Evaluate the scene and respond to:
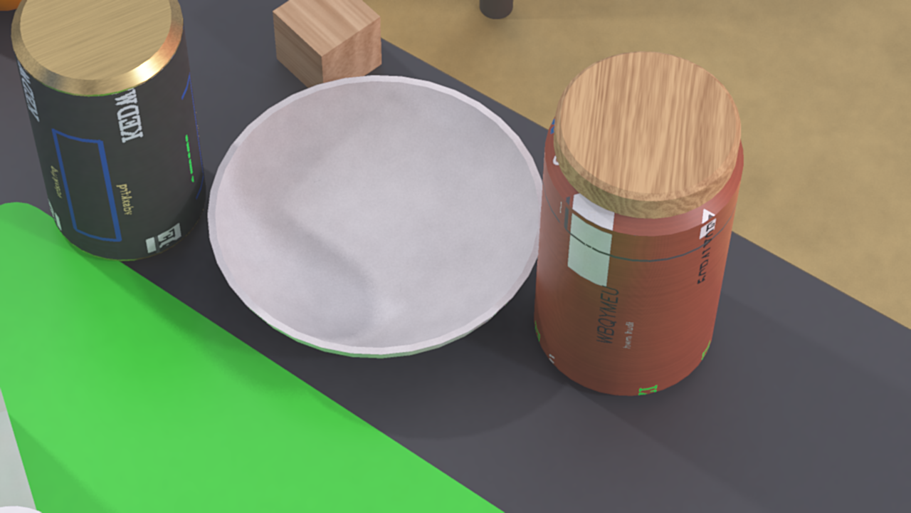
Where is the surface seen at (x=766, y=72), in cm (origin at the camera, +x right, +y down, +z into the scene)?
(25.2, -14.9, 195.3)

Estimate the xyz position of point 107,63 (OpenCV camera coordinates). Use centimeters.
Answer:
(-13.2, -7.3, 91.3)

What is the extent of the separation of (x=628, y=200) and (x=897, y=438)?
0.181 meters

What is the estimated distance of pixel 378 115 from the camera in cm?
102.8

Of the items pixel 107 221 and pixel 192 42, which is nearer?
pixel 107 221

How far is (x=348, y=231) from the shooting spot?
1014mm

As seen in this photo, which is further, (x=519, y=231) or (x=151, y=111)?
(x=519, y=231)

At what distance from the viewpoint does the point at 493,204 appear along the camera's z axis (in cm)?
101.1

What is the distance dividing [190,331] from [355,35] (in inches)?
5.90

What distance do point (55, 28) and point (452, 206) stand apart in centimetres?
19.3

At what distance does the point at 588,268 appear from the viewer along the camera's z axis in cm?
90.2

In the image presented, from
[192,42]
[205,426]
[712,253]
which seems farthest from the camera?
[192,42]

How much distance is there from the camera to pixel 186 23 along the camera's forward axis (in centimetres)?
108.1

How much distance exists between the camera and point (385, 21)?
1.978 meters

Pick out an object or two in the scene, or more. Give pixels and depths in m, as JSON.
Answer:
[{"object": "can", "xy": [112, 121], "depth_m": 0.924}, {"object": "jar", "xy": [635, 221], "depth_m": 0.872}]

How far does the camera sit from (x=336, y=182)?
3.369 feet

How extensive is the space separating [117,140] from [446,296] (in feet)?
0.508

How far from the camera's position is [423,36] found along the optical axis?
1970 mm
